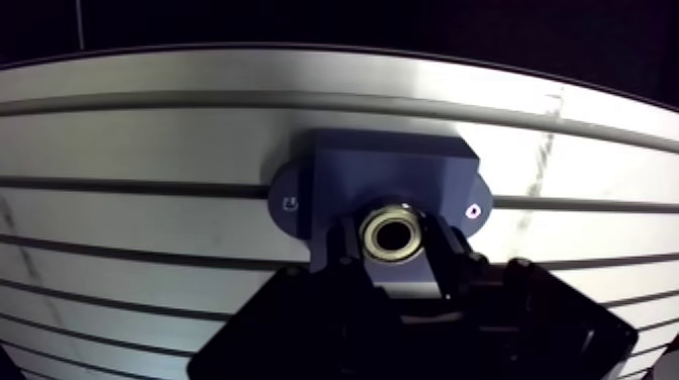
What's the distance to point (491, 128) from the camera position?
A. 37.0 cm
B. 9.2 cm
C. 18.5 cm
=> C
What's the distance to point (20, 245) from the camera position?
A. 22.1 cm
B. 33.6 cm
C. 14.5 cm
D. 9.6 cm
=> A
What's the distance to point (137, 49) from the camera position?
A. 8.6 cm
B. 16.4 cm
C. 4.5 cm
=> B
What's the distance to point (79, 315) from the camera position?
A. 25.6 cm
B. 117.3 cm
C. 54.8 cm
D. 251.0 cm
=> A
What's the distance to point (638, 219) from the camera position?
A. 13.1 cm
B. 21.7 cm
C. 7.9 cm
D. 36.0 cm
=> B
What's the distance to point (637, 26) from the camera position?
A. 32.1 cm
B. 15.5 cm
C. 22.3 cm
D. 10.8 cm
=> B
